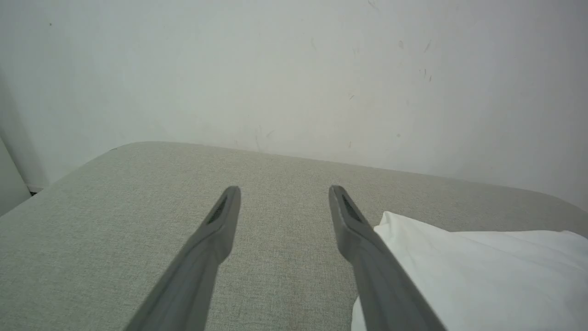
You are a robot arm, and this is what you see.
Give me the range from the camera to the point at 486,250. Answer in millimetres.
262mm.
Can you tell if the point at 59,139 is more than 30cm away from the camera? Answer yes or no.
Yes.
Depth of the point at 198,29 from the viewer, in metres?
0.512m from the camera.
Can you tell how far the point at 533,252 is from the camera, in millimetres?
It's about 267mm away.
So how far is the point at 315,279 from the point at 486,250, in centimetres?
They're about 21.6cm apart.
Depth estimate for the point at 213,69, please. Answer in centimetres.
I'd estimate 55.5cm.
